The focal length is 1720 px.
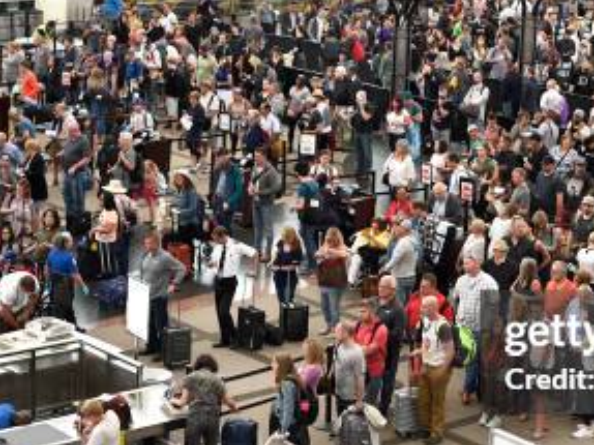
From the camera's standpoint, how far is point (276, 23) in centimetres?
4186

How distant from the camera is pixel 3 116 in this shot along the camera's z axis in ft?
96.5

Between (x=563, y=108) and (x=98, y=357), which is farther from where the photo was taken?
(x=563, y=108)

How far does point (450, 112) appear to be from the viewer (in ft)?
100

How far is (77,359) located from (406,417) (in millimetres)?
3308

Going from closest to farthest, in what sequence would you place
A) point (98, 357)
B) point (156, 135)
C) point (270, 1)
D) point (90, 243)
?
point (98, 357), point (90, 243), point (156, 135), point (270, 1)

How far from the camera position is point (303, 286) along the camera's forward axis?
22.5 metres

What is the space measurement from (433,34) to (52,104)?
992 cm

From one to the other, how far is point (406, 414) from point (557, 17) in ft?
91.7

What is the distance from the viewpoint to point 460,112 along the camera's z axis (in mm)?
30573

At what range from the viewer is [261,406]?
696 inches

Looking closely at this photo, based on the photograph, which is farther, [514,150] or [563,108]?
[563,108]

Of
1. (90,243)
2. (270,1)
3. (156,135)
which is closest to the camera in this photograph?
(90,243)

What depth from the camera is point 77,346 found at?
1708cm

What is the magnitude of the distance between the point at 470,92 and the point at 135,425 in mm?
16244

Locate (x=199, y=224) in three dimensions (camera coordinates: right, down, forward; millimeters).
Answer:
(-1250, 27, 22256)

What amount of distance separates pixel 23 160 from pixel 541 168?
23.5ft

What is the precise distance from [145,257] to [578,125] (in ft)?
32.7

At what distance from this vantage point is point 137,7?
4441 centimetres

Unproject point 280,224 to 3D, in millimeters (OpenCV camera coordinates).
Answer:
(-234, 29, 24498)

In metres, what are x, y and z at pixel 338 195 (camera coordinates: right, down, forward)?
(0.56, -0.36, 23.23)

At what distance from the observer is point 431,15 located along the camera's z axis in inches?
1706

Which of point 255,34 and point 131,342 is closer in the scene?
point 131,342
